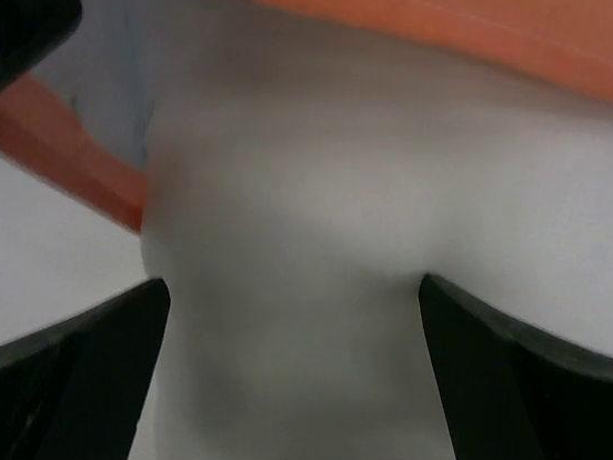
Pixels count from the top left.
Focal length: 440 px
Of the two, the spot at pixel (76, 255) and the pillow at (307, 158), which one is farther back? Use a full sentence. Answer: Checking the spot at pixel (76, 255) against the pillow at (307, 158), the farther from the camera turns out to be the spot at pixel (76, 255).
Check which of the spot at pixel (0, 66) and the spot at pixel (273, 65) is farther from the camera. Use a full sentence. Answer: When the spot at pixel (0, 66) and the spot at pixel (273, 65) are compared by camera distance, the farther is the spot at pixel (273, 65).
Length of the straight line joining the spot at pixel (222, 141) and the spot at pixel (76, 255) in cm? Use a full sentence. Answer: The distance separating the spot at pixel (222, 141) and the spot at pixel (76, 255) is roughly 24.8 cm.
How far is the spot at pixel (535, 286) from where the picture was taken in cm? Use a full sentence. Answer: From where the picture was taken, the spot at pixel (535, 286) is about 14.5 cm away.
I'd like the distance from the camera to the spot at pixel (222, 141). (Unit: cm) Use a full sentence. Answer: The camera sees the spot at pixel (222, 141) at a depth of 15.1 cm.
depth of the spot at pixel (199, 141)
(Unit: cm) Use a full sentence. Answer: The spot at pixel (199, 141) is at a depth of 15.3 cm.
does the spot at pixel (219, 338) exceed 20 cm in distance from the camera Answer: Nope
